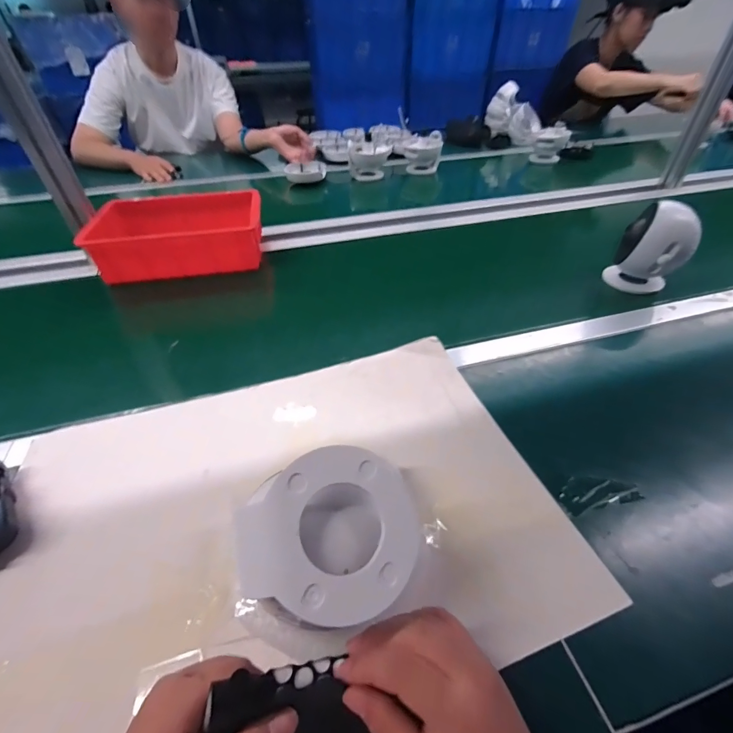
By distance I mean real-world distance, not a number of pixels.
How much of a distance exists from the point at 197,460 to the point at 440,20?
2.572 meters

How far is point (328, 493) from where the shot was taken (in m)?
0.229

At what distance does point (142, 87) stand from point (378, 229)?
1.006 m

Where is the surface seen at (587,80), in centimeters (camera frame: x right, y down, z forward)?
(77.7, -100.4, 131.9)

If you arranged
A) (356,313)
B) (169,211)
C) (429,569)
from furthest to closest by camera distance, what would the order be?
(356,313), (169,211), (429,569)

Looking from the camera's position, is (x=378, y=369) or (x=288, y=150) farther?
(x=288, y=150)

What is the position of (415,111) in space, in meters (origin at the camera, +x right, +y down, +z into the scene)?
(0.307, -1.598, 2.369)

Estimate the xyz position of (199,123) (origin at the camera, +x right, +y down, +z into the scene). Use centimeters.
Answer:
(-57.5, -83.8, 131.3)

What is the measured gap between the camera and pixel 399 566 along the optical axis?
21.2 cm

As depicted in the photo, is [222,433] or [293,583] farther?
[222,433]

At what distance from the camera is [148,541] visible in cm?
33.2

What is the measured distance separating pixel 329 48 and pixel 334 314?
1.780 m

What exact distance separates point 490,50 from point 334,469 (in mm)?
2653

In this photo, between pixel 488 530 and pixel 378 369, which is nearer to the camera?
pixel 488 530

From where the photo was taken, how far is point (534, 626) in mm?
279

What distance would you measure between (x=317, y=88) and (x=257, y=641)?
2.547 metres

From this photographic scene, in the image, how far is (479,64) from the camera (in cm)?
212.5

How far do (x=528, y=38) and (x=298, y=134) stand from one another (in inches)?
72.66

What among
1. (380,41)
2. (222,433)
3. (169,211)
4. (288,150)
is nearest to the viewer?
(222,433)

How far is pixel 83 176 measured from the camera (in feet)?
4.118

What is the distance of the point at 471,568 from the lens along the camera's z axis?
311 mm

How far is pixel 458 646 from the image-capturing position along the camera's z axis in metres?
0.206

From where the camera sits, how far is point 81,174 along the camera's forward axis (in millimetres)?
1246
